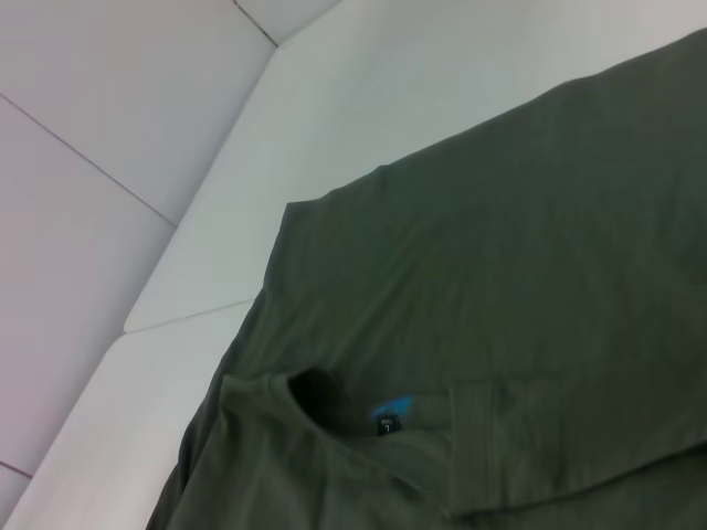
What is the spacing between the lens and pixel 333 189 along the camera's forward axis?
2.222ft

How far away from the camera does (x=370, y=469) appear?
40.1 centimetres

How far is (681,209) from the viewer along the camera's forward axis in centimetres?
35.5

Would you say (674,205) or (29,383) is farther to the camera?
(29,383)

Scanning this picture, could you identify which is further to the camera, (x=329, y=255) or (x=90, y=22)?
(x=90, y=22)

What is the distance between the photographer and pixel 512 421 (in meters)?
0.350

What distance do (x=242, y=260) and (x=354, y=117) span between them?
0.202 m

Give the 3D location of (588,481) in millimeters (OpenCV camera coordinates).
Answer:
(102, 96, 301)

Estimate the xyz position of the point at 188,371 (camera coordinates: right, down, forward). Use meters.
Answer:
(-0.171, 0.104, 0.668)

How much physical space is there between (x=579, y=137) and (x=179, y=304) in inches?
20.33

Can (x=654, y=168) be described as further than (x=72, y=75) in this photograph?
No

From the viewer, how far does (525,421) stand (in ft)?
1.129

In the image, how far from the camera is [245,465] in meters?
0.492

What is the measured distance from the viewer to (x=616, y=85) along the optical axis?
454 mm

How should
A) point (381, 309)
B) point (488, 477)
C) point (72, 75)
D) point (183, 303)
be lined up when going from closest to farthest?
point (488, 477) → point (381, 309) → point (183, 303) → point (72, 75)

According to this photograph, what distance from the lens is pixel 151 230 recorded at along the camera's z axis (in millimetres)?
966

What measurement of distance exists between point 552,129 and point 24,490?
28.74 inches

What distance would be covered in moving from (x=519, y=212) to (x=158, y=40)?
75.0 cm

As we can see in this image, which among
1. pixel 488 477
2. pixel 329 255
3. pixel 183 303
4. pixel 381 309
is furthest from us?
pixel 183 303

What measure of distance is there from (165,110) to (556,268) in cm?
76.5

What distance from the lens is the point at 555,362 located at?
0.352m

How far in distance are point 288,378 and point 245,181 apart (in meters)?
0.440

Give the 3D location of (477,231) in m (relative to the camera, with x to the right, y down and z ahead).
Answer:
(0.082, -0.025, 0.467)
